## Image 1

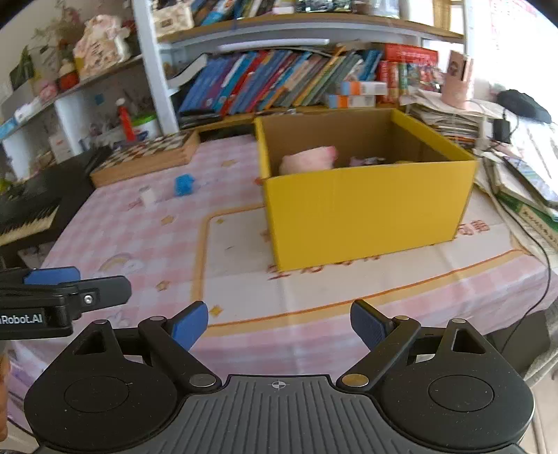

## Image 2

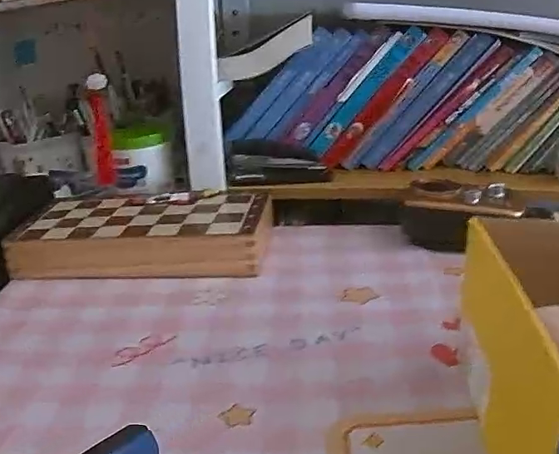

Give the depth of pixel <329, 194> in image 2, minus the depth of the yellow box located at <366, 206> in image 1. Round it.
53 cm

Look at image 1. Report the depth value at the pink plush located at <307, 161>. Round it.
33 cm

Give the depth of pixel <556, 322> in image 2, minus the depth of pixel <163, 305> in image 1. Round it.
10 cm

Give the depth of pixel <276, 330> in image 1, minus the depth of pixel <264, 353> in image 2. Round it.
-26 cm

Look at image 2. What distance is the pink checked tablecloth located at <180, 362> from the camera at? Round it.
49 cm

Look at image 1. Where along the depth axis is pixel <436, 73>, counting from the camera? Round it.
60 cm

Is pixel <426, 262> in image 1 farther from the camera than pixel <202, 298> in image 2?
no

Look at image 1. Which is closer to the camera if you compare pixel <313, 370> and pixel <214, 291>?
pixel <313, 370>

